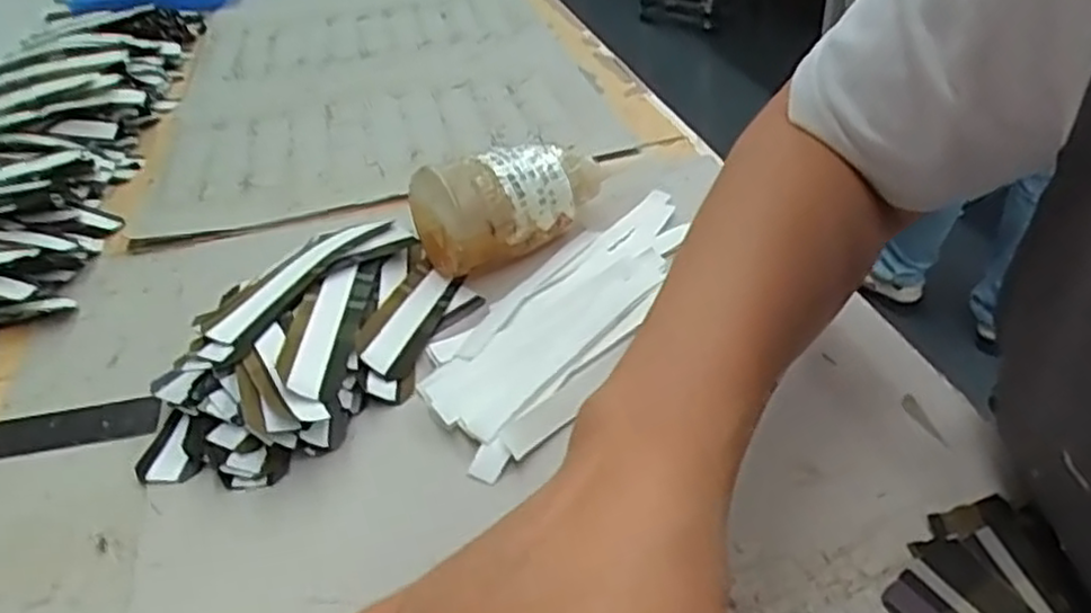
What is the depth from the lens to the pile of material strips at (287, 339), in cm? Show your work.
Opposite edges: (135, 473), (432, 268)
Physical span across the line of sight: about 19.5 cm
Span in pixels = sqrt((432 - 135)^2 + (473 - 268)^2) = 361 px
Focal length: about 800 px
Depth = focal length * physical span / span in pixels = 800 * 19.5 / 361 = 43.2 cm
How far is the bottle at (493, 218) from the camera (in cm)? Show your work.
Opposite edges: (415, 228), (603, 178)
Physical span across the line of sight: about 11.8 cm
Span in pixels = sqrt((603 - 415)^2 + (228 - 178)^2) = 195 px
Depth = focal length * physical span / span in pixels = 800 * 11.8 / 195 = 48.4 cm
